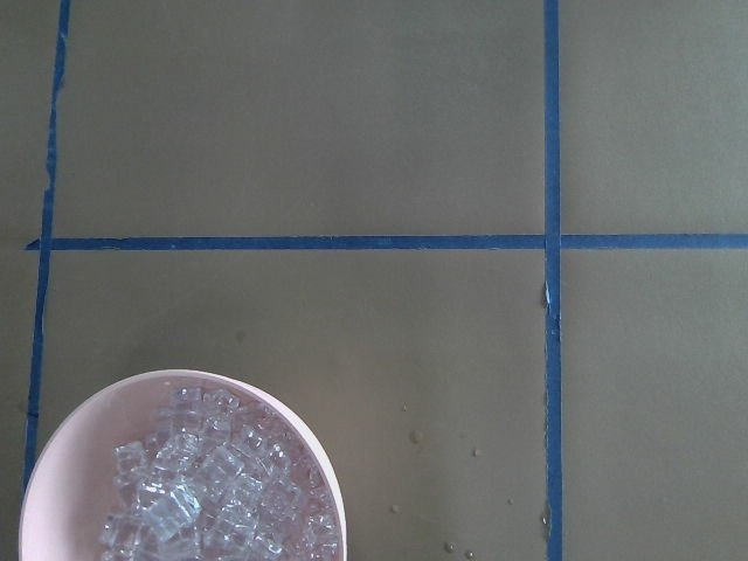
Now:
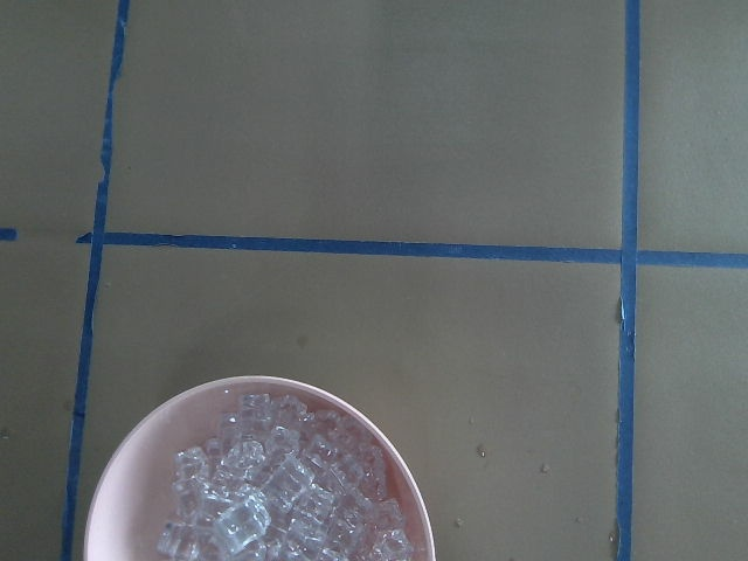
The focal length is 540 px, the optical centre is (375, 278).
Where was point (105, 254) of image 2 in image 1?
[53, 259]
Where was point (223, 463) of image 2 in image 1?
[158, 456]
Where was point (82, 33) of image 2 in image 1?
[26, 47]
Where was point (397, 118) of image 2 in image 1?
[326, 115]
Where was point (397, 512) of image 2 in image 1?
[326, 499]
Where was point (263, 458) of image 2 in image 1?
[196, 450]
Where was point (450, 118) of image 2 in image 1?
[376, 113]
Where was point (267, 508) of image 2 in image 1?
[197, 498]
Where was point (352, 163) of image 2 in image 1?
[283, 161]
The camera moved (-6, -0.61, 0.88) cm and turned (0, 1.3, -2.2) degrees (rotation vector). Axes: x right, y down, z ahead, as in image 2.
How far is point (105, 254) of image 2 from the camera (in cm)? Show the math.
Same point in image 1: (53, 259)
Lens distortion: small
With the camera's turn undone = (53, 259) rotated by (0, -1.3, 2.2) degrees = (37, 246)
Shift in x = 37 - 105 = -68 px
Pixels from centre = 37 - 375 = -338 px
Depth = (focal length * move right - pixels from centre * move ahead) / shift = (540 * (-6) - (-338) * 0.88) / (-68) = (-3240 - (-297.44)) / (-68) = -2942.56 / (-68) = 43.3 cm
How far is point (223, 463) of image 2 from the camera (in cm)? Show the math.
Same point in image 1: (158, 456)
Lens distortion: small
With the camera's turn undone = (158, 456) rotated by (0, -1.3, 2.2) degrees = (137, 449)
Shift in x = 137 - 223 = -86 px
Pixels from centre = 137 - 375 = -238 px
Depth = (focal length * move right - pixels from centre * move ahead) / shift = (540 * (-6) - (-238) * 0.88) / (-86) = (-3240 - (-209.44)) / (-86) = -3030.56 / (-86) = 35.2 cm
